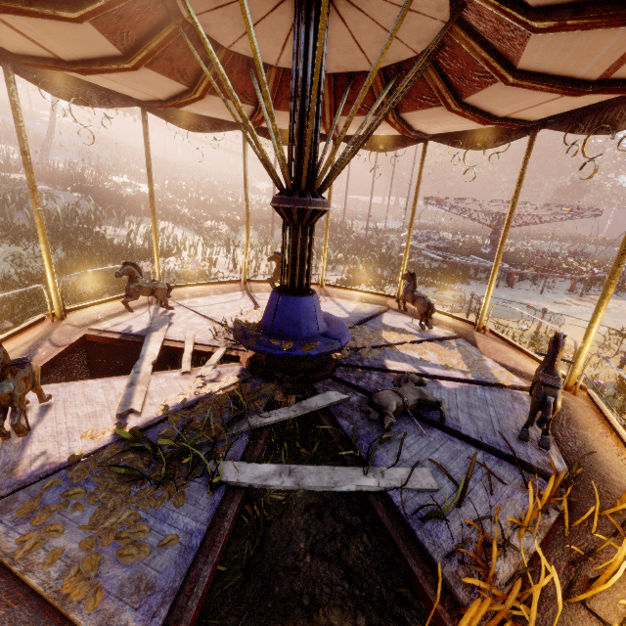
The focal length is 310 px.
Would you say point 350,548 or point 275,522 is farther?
point 275,522

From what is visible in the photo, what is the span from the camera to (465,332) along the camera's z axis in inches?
232

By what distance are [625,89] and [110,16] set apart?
4931 millimetres

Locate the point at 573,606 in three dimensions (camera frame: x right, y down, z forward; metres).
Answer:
(1.51, 1.70, 1.81)

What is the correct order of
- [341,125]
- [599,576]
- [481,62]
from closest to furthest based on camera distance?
1. [599,576]
2. [481,62]
3. [341,125]

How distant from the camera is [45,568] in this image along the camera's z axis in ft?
6.03

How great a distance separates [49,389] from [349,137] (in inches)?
272

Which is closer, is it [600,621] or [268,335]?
[600,621]

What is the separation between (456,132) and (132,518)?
23.8 feet

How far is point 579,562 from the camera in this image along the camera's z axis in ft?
6.60

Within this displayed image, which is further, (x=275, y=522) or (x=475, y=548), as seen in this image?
(x=275, y=522)

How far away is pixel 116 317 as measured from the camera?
17.9 ft

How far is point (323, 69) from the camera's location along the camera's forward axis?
130 inches

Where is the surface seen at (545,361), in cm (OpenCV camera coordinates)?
(251, 52, 338)

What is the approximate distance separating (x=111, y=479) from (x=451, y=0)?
4.89 meters

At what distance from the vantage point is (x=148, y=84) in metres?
4.26

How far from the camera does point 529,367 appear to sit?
15.3ft

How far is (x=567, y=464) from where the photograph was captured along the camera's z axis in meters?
3.03

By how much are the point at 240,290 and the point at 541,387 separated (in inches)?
236

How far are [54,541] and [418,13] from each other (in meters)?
5.28

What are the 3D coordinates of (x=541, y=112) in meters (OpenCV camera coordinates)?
(3.00, -2.63, 4.11)

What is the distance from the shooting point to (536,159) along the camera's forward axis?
5978cm

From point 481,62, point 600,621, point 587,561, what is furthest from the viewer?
point 481,62
